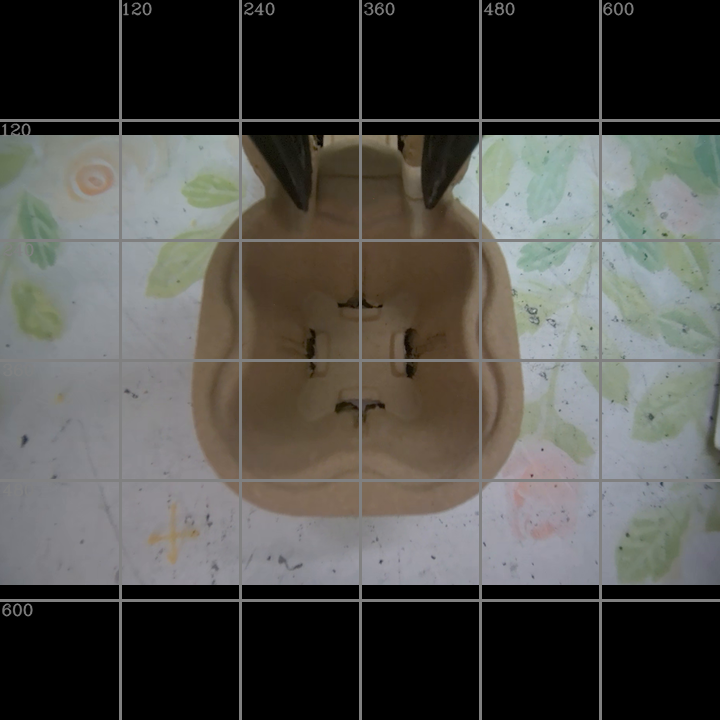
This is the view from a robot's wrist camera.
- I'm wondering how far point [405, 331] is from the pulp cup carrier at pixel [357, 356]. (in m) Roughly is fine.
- From the pulp cup carrier at pixel [357, 356] to point [405, 331] it is 0.03 m.
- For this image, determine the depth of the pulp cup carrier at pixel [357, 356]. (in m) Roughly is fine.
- The distance between the lens and the pulp cup carrier at pixel [357, 356] is 0.13 m.
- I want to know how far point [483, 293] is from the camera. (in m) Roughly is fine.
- Point [483, 293] has a depth from the camera of 0.09 m.
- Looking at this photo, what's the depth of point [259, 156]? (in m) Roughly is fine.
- In camera coordinates, point [259, 156] has a depth of 0.09 m.
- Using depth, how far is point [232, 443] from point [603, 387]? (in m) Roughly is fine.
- Measured in 3D, the distance from point [232, 443] to point [603, 387] is 0.19 m.
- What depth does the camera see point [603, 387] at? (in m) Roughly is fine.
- The distance between the lens and point [603, 387] is 0.15 m.
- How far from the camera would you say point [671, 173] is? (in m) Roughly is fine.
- The range from the camera to point [671, 173] is 0.16 m.
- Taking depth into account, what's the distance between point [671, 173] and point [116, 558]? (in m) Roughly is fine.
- A straight line from point [671, 173] to point [116, 558] would be 0.39 m long.
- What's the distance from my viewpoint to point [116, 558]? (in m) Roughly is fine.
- Point [116, 558] is at a depth of 0.15 m.
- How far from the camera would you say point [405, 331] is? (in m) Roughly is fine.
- Looking through the camera, point [405, 331] is about 0.13 m away.
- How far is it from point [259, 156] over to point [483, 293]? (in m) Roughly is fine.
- Between point [259, 156] and point [483, 293], the distance is 0.09 m.
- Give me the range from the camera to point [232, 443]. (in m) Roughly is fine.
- Seen from the camera, point [232, 443] lies at a depth of 0.08 m.
